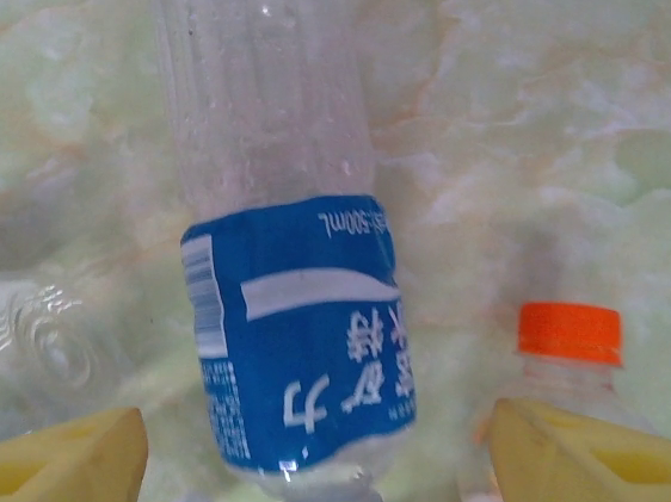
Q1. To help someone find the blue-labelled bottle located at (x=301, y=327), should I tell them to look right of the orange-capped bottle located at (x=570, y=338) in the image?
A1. no

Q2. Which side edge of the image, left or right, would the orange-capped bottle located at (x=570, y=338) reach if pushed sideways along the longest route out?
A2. left

